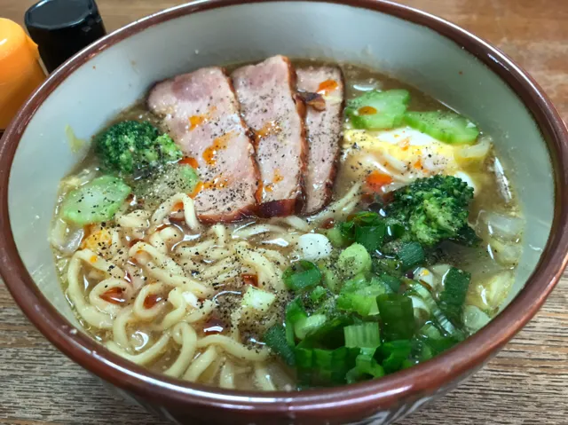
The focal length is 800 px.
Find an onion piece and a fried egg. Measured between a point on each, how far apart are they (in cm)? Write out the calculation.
Onion piece: pixel (500, 226), depth ≈ 25.5 cm
Fried egg: pixel (404, 155), depth ≈ 27.8 cm
Offset across the image ≈ 3.6 cm
Depth offset = 27.8 - 25.5 = 2.3 cm
Distance = √(offset across the image² + depth offset²) = √(3.6² + 2.3²) = 4.3 cm
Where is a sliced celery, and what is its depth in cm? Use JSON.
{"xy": [444, 126], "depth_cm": 28.3}
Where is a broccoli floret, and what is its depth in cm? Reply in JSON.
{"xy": [432, 208], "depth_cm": 24.8}
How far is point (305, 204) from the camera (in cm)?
26.7
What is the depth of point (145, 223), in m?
0.260
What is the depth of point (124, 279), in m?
0.248
